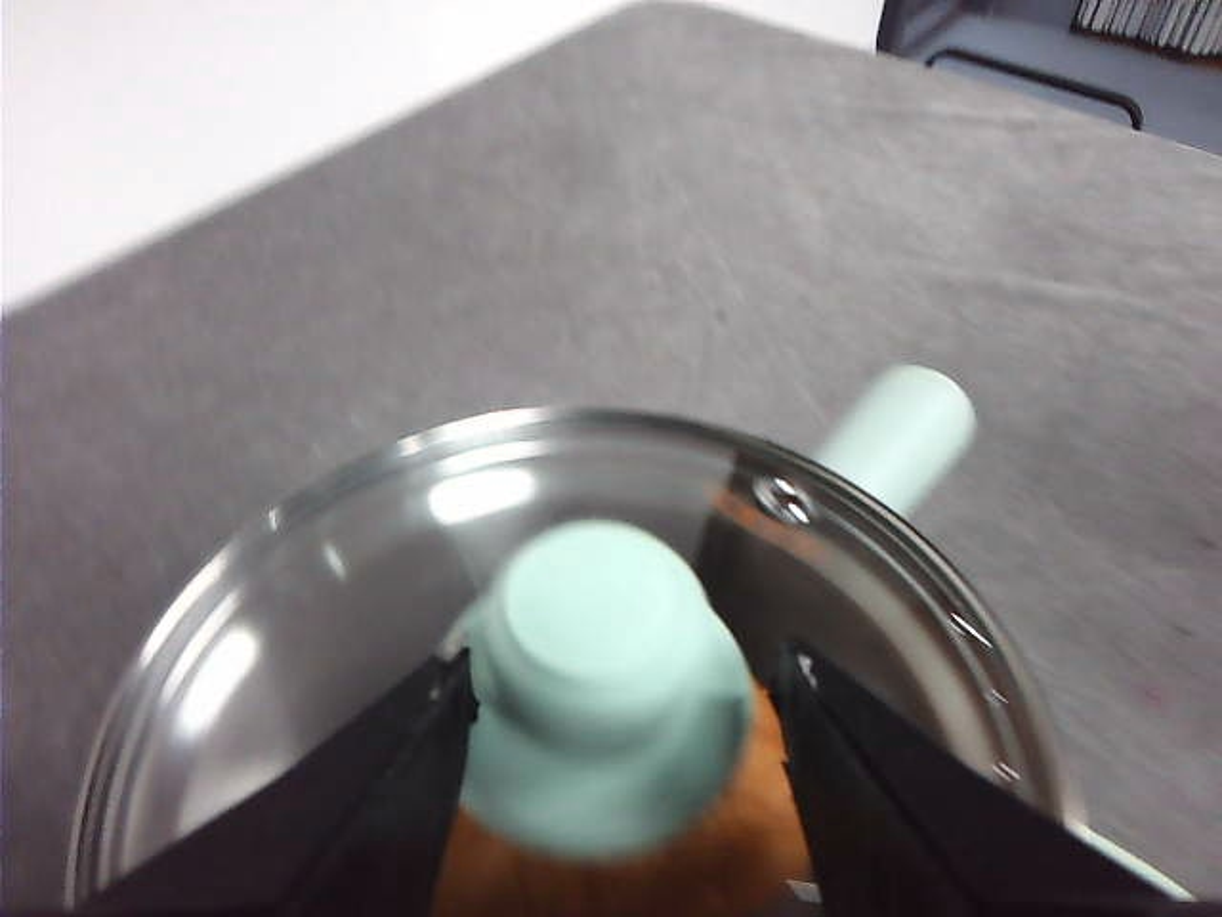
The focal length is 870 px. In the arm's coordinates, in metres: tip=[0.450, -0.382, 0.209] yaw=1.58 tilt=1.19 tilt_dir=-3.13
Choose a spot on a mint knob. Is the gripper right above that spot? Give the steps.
Mint knob: at (608, 677)
Where the gripper would land: (624, 635)
Error right in the picture ~ -0.002 m
Error up in the picture ~ -0.018 m
Picture right, in the arm's axes = (cos(yaw), sin(yaw)) = (cos(1.58), sin(1.58)) = (-0.009, 1.000)
Picture up, in the arm's axes = (-sin(yaw), cos(yaw)) = (-1.000, -0.009)
Move = error right * picture right + error up * picture up = -0.002 * (-0.009, 1.000) + (-0.018) * (-1.000, -0.009) = (0.018, -0.002) m
Goal = tip + move = (0.450, -0.382) + (0.018, -0.002) = (0.468, -0.384) m
Distance to move = sqrt(0.018**2 + (-0.002)**2) = 0.018 m
Lined up (within 0.02 m)? 0.018 < 0.02, so yes
